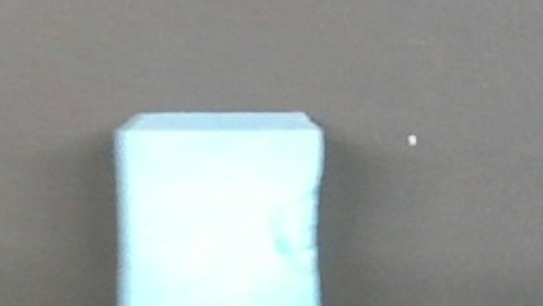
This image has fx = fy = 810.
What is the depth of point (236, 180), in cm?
23.3
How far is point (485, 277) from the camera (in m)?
0.286
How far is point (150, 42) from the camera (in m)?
0.290
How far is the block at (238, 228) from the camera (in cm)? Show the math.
Real size ≈ 5.8 cm
Endpoints: (117, 228), (317, 228)
Apparent size = 317 − 117 = 200 px
Distance from the camera = focal length × real size / apparent size = 810 × 5.8 / 200 = 23.5 cm
